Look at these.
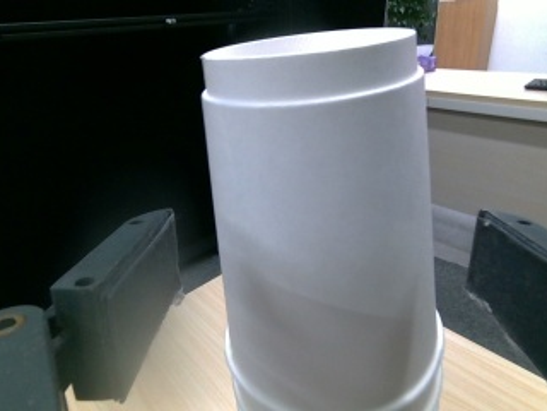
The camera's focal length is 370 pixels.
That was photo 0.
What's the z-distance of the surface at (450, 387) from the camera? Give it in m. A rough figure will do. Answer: about 0.42 meters
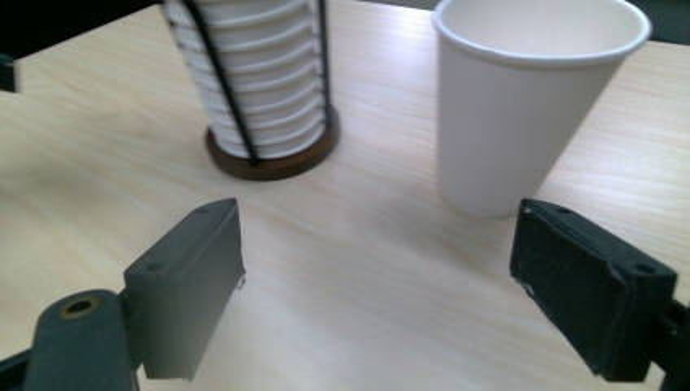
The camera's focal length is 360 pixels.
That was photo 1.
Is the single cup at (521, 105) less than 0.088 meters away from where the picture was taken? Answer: no
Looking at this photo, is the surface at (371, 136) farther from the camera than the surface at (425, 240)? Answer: yes
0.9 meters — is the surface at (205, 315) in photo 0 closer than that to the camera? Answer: yes
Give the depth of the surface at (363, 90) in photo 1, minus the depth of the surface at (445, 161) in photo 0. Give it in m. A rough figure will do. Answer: -1.24 meters
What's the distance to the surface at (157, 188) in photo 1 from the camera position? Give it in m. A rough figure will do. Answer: about 0.25 meters
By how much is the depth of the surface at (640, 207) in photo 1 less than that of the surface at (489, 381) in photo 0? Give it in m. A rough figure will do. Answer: 0.21 meters
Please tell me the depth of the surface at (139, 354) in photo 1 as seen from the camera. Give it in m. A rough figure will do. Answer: about 0.07 meters
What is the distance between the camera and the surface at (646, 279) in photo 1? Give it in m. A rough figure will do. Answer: about 0.06 meters
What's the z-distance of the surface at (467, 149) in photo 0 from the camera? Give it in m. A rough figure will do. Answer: about 1.48 meters
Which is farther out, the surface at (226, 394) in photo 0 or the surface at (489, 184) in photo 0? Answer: the surface at (489, 184) in photo 0
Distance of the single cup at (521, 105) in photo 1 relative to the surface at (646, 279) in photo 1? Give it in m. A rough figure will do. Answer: about 0.11 meters
